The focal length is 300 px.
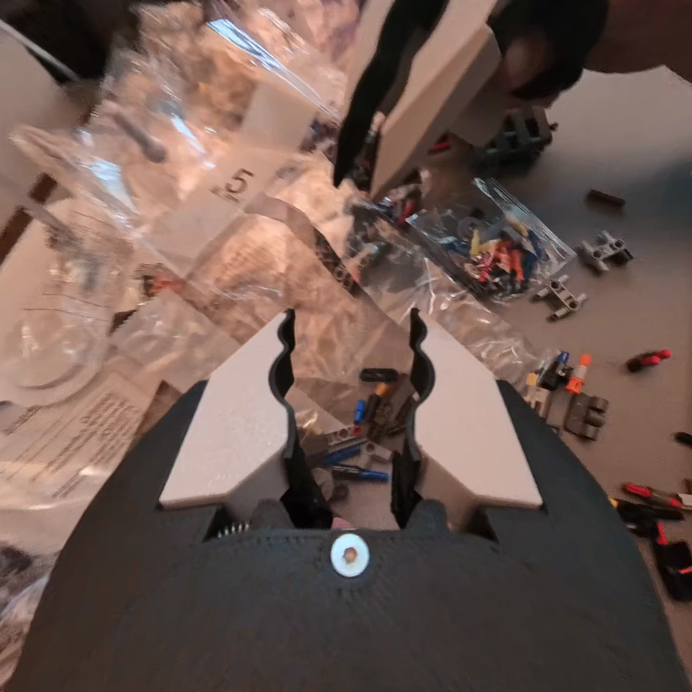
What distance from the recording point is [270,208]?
0.662 feet

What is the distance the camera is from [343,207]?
0.676ft

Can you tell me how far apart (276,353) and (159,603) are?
0.222 ft

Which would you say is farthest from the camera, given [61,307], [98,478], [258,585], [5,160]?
[5,160]

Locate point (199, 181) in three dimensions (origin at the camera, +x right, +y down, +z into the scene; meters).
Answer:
(-0.099, -0.112, 0.208)

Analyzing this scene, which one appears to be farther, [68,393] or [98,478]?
[68,393]

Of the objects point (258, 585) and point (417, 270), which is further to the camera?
point (417, 270)

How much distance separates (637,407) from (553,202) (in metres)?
0.15

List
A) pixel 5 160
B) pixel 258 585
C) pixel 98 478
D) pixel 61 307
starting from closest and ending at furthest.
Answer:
pixel 258 585 < pixel 98 478 < pixel 61 307 < pixel 5 160

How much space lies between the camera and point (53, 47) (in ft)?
0.90

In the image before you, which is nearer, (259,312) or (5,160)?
(259,312)

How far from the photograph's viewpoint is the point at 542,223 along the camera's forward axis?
20.7cm

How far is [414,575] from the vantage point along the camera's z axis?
4.7cm

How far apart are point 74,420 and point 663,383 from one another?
0.33 meters

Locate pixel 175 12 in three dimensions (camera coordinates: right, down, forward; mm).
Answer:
(-143, -280, 255)

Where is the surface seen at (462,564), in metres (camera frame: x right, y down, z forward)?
(0.018, 0.034, 0.048)

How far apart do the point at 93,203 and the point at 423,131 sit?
0.20 meters

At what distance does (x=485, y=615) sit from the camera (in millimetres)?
43

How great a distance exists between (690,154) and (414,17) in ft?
0.77

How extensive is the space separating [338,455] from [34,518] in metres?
0.14

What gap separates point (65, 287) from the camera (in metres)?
0.19

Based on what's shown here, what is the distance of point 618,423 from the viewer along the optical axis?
17.1 centimetres

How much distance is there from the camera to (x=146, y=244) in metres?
0.19
